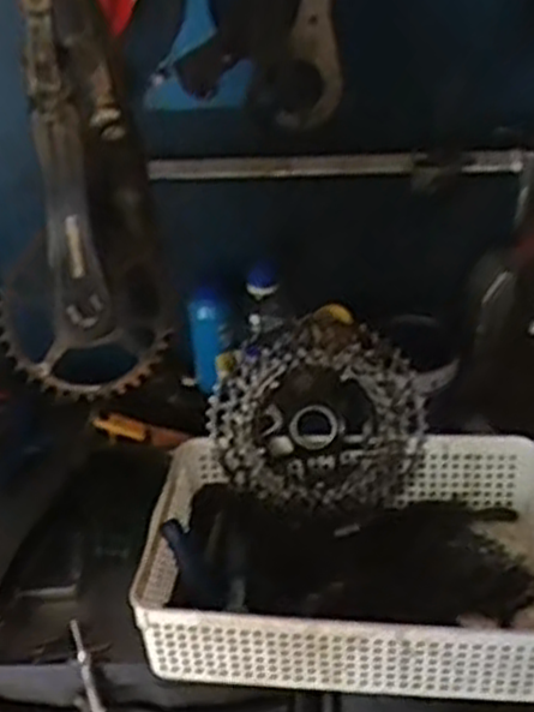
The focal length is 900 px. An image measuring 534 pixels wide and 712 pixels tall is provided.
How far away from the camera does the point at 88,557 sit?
32.69 inches

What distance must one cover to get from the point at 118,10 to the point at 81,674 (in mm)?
566

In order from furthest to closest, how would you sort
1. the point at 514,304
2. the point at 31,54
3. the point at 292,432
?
the point at 514,304, the point at 292,432, the point at 31,54

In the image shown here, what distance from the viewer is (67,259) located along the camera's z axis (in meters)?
0.691

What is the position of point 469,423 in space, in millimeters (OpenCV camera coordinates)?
(221, 77, 1016)

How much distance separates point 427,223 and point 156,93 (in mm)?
289

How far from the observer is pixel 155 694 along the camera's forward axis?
29.17 inches

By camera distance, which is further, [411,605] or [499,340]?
[499,340]

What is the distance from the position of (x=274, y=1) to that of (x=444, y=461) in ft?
1.415

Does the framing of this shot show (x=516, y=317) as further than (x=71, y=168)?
Yes

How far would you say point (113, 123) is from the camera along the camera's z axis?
0.608m

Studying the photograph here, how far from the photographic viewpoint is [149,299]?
0.728m

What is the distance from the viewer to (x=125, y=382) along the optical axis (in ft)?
2.363

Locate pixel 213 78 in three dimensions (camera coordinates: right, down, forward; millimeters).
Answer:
(-51, -246, 870)

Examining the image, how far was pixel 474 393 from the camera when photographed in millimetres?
1006

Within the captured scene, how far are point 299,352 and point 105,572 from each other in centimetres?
27.3

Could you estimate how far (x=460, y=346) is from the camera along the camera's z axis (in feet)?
3.244

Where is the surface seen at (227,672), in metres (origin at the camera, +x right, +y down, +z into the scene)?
(-0.030, 0.247, 0.677)

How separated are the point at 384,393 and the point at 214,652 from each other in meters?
0.291

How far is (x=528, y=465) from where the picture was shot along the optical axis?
2.755 feet

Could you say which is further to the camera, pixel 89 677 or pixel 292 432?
pixel 292 432

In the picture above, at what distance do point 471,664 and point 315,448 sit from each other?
10.47 inches

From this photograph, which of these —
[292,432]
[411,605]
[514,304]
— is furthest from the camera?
[514,304]
